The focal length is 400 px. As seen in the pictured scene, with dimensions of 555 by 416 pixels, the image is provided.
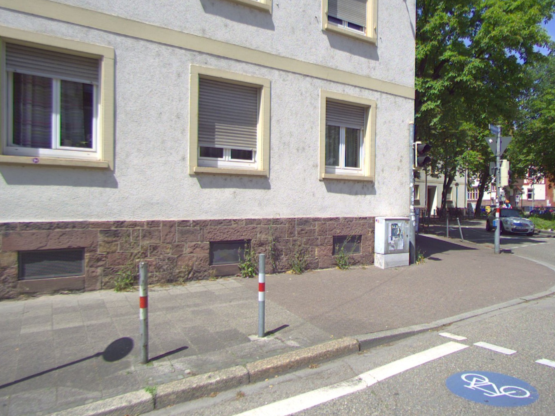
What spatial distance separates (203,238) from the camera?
7.09 meters

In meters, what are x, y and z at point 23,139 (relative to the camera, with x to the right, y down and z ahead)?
(-3.76, -0.99, 6.39)

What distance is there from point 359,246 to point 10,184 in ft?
20.7

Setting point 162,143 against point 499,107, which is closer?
point 162,143

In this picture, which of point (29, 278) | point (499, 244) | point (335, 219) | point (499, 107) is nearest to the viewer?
point (29, 278)

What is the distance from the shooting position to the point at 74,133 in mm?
6654

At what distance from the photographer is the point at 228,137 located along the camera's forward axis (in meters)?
7.50

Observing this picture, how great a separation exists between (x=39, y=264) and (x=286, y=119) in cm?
468

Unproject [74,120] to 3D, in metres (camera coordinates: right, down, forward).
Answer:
(-3.17, -1.33, 6.66)

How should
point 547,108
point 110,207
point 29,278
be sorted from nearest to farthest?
1. point 29,278
2. point 110,207
3. point 547,108

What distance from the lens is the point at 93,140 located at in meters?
6.53

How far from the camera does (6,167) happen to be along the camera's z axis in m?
5.87

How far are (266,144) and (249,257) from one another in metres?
2.06

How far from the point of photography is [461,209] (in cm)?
4814

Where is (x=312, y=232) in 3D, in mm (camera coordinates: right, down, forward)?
(714, 483, 8164)

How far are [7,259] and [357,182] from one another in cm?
630

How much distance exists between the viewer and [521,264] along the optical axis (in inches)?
406

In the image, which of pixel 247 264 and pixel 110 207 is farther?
pixel 247 264

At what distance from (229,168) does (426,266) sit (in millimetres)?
4936

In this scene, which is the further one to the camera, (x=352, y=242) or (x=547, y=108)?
(x=547, y=108)

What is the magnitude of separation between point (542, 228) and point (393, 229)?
60.8 feet

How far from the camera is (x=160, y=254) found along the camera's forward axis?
6.68 m

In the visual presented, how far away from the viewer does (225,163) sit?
755 centimetres
